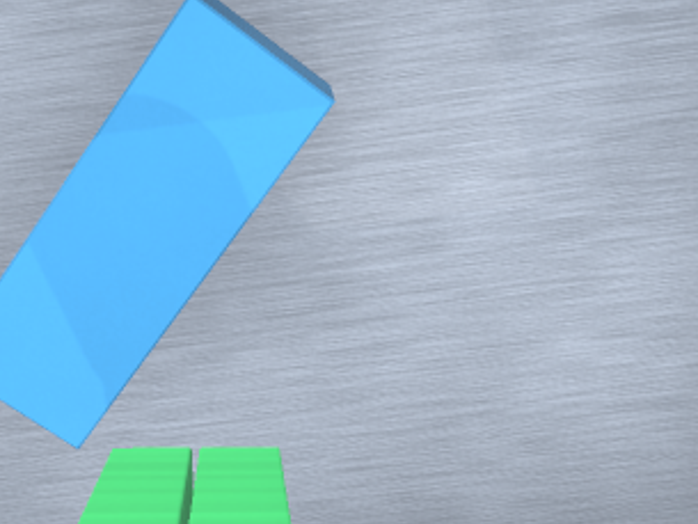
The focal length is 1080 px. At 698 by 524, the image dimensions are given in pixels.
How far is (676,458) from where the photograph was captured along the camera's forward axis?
0.201 m

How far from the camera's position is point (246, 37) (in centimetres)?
15.6

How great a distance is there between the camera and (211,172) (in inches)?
6.32

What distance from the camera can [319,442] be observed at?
7.72 inches

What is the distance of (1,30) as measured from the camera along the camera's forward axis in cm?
17.3

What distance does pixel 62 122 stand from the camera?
17.8cm

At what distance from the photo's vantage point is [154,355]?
0.190 metres
